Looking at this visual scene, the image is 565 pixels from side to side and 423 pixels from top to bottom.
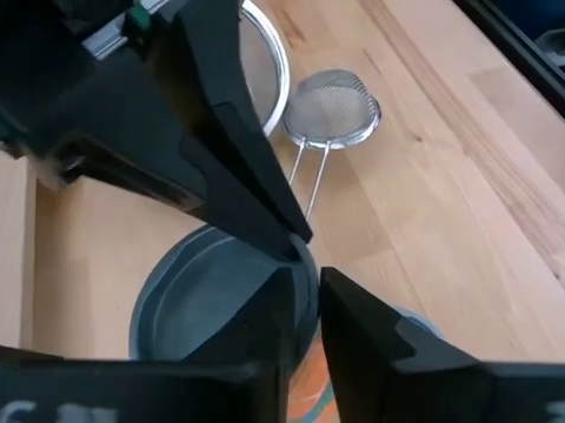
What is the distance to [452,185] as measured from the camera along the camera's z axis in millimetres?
312

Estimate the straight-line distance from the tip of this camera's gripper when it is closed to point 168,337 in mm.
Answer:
52

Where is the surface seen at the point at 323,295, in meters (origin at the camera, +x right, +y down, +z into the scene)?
(0.010, 0.021, 0.096)

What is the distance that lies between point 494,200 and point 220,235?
25.3 centimetres

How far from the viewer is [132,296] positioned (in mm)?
288

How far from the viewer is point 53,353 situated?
0.271 meters

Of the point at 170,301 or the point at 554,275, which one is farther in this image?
the point at 554,275

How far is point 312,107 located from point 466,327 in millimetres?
200

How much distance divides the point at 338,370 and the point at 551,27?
1002mm

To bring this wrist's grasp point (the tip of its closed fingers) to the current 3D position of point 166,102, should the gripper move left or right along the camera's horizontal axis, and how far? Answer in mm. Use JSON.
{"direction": "left", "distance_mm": 35}

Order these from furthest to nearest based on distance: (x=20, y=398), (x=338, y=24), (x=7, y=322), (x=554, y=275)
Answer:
(x=338, y=24) > (x=554, y=275) > (x=7, y=322) > (x=20, y=398)

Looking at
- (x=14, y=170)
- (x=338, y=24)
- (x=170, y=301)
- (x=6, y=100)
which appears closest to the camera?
(x=6, y=100)

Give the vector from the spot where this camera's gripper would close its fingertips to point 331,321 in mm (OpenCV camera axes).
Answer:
(5, 5, -22)

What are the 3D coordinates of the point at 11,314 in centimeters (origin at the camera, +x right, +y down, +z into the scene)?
(-17.9, 6.8, 24.1)

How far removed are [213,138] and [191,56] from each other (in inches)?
0.94

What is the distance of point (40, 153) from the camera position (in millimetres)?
82

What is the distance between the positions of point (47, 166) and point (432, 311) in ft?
0.821

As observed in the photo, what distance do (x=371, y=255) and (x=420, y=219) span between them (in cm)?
5.0

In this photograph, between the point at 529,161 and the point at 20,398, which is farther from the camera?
the point at 529,161

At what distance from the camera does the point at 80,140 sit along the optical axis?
8.8cm

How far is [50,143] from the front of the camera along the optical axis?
0.081 m

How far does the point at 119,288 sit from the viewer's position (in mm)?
293

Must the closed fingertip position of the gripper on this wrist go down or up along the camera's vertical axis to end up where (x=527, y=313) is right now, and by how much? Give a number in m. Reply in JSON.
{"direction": "down", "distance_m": 0.048}

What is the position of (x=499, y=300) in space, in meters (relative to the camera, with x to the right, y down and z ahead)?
(0.149, 0.061, 0.265)

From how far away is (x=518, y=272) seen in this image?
27.3 centimetres

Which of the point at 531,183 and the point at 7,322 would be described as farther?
the point at 531,183

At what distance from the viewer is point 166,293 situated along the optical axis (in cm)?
13.1
